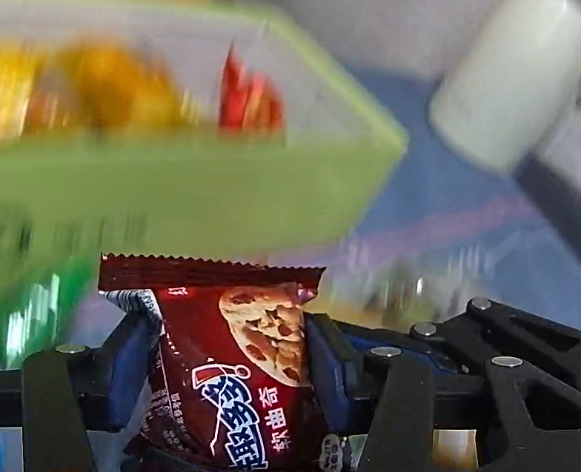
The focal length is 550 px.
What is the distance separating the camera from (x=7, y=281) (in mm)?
224

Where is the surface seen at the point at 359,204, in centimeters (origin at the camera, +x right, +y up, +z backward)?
(4.4, 2.0, -34.5)

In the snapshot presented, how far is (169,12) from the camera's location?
0.35 m

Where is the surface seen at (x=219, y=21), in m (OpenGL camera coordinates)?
(-0.050, 0.156, -0.378)

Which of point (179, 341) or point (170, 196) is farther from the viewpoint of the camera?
point (170, 196)

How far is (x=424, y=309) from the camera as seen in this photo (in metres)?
0.29

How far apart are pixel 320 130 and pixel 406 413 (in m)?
0.30

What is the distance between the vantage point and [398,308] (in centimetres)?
28.8

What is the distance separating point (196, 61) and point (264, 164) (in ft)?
0.57

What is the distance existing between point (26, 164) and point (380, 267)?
0.26 metres

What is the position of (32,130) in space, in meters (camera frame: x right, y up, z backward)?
(-0.112, 0.045, -0.219)

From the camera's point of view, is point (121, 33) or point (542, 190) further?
point (542, 190)

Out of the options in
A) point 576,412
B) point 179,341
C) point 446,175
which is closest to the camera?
point 576,412

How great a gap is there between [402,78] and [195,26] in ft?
1.29

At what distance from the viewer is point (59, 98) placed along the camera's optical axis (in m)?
0.24

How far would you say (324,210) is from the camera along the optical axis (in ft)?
1.07

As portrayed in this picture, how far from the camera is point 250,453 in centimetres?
12.0

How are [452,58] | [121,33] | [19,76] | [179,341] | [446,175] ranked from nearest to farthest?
[179,341] → [19,76] → [121,33] → [446,175] → [452,58]

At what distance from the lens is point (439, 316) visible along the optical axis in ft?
0.94

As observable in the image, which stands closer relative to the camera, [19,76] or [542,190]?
[19,76]

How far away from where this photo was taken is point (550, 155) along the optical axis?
2.128 ft

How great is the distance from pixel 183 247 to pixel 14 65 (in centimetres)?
12.7

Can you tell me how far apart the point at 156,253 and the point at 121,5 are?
0.567 ft
